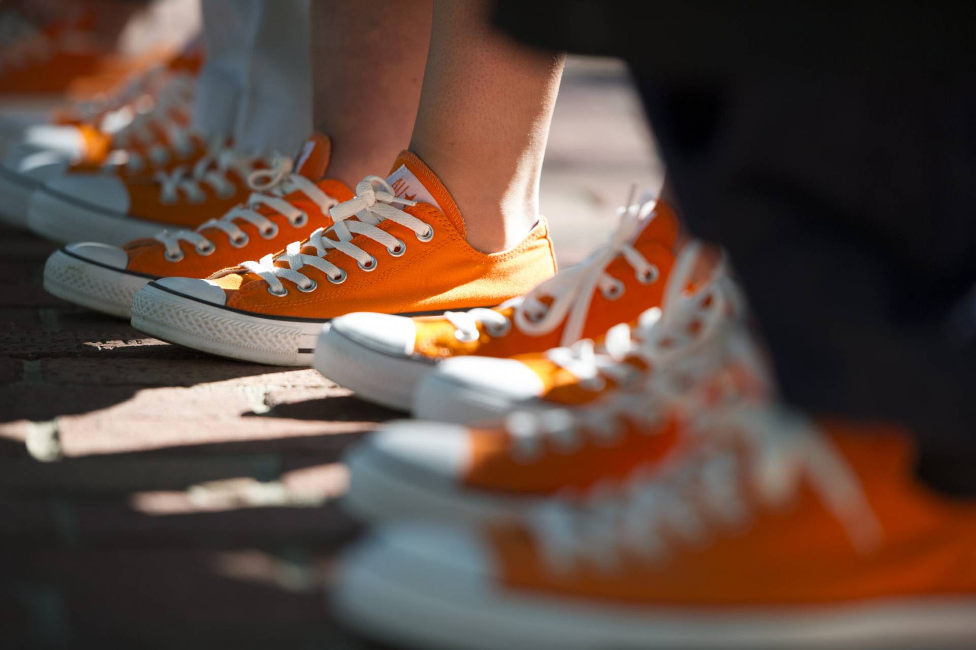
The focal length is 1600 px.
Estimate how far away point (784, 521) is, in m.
0.652
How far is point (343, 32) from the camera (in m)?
1.089
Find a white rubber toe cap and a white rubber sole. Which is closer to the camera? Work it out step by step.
White rubber toe cap: at (418, 449), depth ≈ 70.2 cm
White rubber sole: at (223, 328), depth ≈ 95.3 cm
Compare the depths: 70.2 < 95.3
Answer: white rubber toe cap
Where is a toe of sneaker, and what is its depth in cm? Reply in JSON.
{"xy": [379, 331], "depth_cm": 87.5}
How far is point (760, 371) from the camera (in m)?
0.679
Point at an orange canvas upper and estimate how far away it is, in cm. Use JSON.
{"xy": [407, 272], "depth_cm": 96.3}
